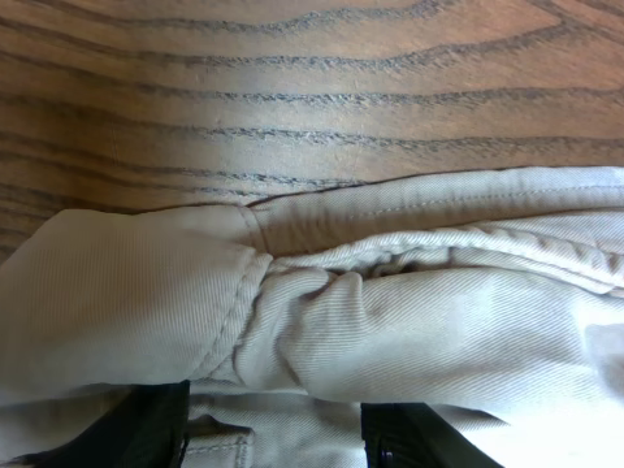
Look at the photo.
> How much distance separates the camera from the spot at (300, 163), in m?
0.109 metres
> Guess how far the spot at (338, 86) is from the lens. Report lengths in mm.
109 millimetres
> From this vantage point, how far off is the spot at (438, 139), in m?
0.120 metres
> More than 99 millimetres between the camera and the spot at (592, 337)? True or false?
true
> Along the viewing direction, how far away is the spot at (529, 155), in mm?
131 millimetres
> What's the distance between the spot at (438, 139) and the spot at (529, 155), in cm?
3.2 centimetres
